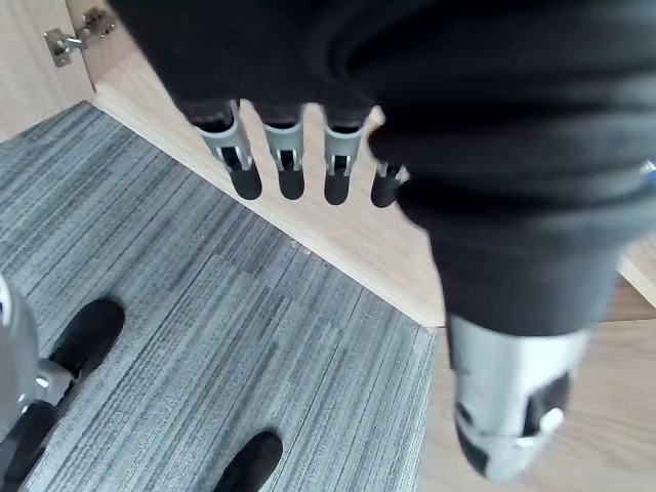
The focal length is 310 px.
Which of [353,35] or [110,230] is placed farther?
[110,230]

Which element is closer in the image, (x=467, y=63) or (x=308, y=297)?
(x=467, y=63)

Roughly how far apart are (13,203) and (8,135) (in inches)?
3.90

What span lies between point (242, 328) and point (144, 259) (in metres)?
0.203

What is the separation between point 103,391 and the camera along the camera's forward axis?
18.37 inches

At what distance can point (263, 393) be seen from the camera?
1.860 feet

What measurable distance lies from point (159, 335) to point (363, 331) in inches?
15.52

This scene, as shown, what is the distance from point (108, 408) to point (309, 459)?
34.9 cm

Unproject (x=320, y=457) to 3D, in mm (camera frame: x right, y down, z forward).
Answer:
(-30, 384, 591)

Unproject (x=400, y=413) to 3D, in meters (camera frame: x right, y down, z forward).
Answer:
(0.143, 0.350, 0.689)

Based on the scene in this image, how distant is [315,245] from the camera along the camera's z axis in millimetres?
645

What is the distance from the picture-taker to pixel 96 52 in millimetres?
439

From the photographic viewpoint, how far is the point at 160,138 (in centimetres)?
54.7

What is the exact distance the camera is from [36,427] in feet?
0.900

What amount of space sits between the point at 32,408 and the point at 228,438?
31.6 cm

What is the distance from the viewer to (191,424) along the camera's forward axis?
0.507m

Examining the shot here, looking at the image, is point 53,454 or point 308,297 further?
point 308,297

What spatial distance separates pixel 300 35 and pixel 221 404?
1.948 ft

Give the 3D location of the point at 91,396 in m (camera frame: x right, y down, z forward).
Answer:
(-0.362, 0.208, 0.459)

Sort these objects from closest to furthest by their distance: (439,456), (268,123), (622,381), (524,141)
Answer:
(524,141), (268,123), (622,381), (439,456)

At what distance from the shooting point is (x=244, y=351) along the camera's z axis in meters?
0.567

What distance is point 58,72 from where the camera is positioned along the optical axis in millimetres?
409

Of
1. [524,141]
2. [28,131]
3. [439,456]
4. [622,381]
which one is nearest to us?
[524,141]
